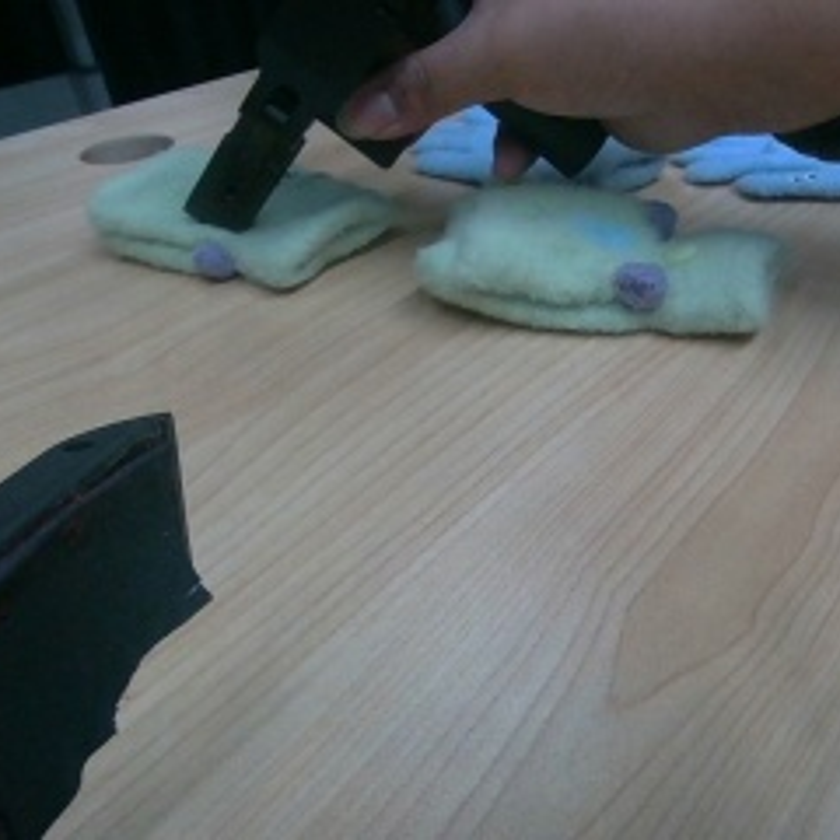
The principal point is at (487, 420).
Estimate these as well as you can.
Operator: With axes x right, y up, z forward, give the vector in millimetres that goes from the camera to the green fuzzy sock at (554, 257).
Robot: (21, 51, 238)
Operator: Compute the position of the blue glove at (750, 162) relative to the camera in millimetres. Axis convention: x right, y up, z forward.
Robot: (116, 114, 334)
